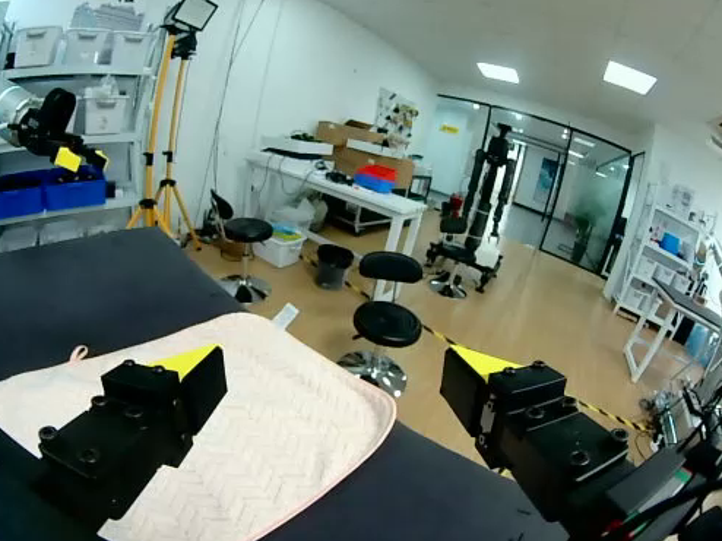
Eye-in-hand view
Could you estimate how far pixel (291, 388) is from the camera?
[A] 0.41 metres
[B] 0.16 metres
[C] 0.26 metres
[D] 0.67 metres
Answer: [A]
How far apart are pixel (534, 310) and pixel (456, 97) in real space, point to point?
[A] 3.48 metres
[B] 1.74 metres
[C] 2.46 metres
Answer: [A]
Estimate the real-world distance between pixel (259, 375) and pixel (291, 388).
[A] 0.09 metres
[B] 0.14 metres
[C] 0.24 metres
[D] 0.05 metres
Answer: [D]
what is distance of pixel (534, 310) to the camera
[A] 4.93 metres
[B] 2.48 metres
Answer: [B]
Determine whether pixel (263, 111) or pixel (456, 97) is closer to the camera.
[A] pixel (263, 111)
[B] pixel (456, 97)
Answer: [A]
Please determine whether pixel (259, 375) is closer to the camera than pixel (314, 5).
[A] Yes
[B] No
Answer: [A]
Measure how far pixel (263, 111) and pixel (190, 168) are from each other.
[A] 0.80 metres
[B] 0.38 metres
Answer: [A]
